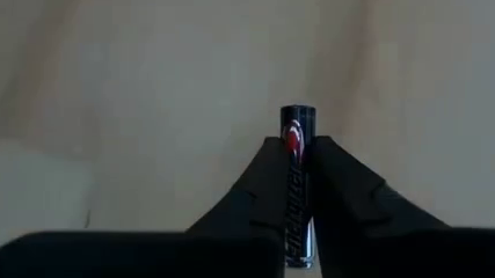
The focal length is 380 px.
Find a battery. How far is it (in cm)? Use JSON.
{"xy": [297, 114], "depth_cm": 9.9}
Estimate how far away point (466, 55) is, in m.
0.165
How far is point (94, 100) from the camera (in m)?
0.150
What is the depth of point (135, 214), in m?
0.143
